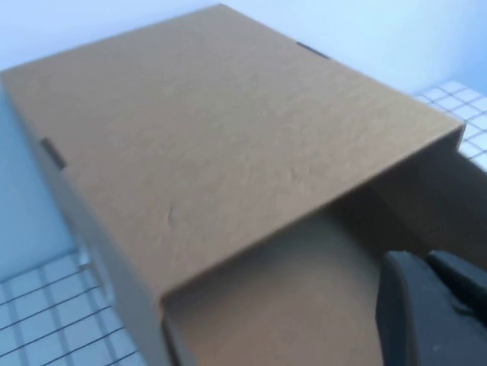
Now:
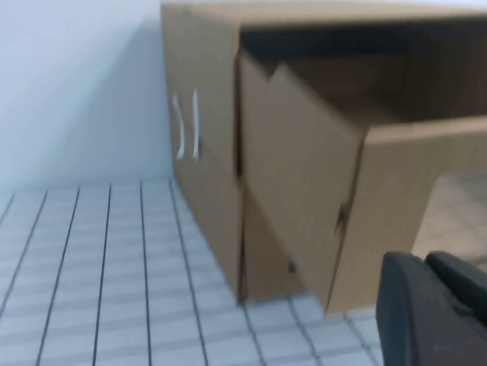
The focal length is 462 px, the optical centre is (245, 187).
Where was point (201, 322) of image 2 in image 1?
out of view
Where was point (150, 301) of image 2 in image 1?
out of view
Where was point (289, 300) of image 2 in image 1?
out of view
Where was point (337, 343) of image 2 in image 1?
out of view
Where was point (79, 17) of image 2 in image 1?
out of view
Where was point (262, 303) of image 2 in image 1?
out of view
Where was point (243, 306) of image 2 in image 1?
out of view
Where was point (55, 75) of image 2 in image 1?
out of view
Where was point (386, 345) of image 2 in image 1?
on the gripper
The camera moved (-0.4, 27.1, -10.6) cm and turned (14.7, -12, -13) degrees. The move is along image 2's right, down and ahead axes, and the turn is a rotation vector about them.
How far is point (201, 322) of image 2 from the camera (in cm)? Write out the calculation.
Same point in image 1: out of view, so can't triangulate
Depth by eye ≈ 41.2 cm
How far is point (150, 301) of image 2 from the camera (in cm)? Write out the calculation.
Same point in image 1: out of view, so can't triangulate
Depth by eye ≈ 44.2 cm
